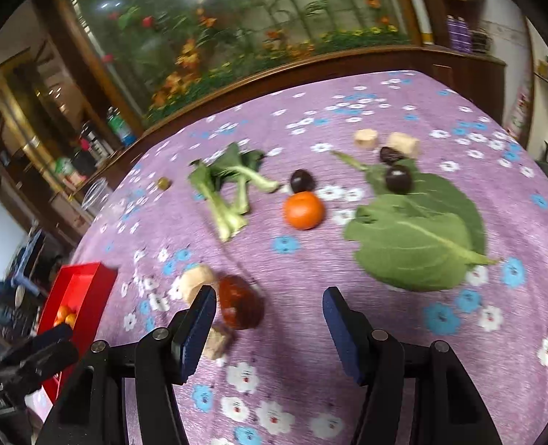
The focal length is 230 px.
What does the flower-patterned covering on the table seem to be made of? Fabric
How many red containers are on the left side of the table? There is one red container.
Estimate the camera's range to the red date seen at x=240, y=306. Roughly is fine. Answer in a sentence. Seen from the camera, the red date seen at x=240, y=306 lies at a depth of 14 centimeters.
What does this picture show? A black gripper reaches over a table with a purple floral covering, where small round items, green stems and leaves are scattered near a red container.
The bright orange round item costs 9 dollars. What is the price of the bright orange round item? It costs 9 dollars.
